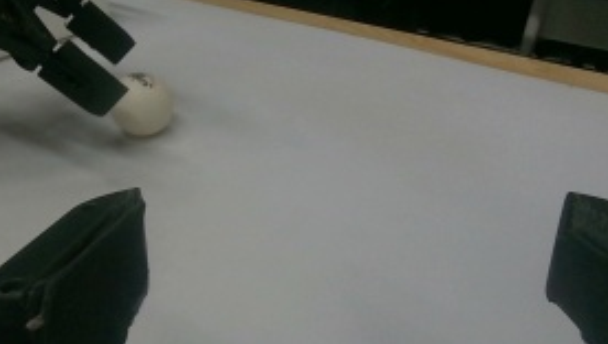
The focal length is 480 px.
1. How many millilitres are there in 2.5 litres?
There are 2,500 millilitres in 2.5 litres.
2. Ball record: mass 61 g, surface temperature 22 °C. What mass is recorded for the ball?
The ball's recorded mass is 61 g.
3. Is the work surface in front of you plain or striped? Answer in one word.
Plain
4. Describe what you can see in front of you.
A pale work surface fills most of the view, with a wooden edge along the back and a dark area beyond it. A whitish ball with a dark marking sits at the upper left, next to the dark fingers of another gripper. Two dark gripper jaws reach in from the lower left and right.
5. Find which of pixel (x=357, y=100) and the ball at (x=142, y=104) lies farther from the camera. Reply in plain English.
Comparing the ball at (x=142, y=104) and pixel (x=357, y=100), the more distant object is pixel (x=357, y=100).
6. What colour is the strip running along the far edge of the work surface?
Light wood brown
